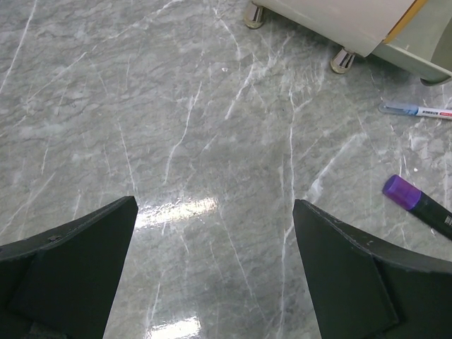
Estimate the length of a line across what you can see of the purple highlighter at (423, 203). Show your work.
True size ≈ 2.5 cm
Edge pixels: (415, 215), (429, 196)
Apparent size = sqrt((429 - 415)^2 + (215 - 196)^2) = 24 px
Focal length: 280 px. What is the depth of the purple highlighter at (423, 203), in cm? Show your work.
Depth = focal length * true size / apparent size = 280 * 2.5 / 24 = 29.2 cm
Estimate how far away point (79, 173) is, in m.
0.310
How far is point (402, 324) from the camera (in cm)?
6.2
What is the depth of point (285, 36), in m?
0.357
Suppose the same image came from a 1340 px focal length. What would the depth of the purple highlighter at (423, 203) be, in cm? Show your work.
Depth = focal length * true size / apparent size = 1340 * 2.5 / 24 = 139.6 cm
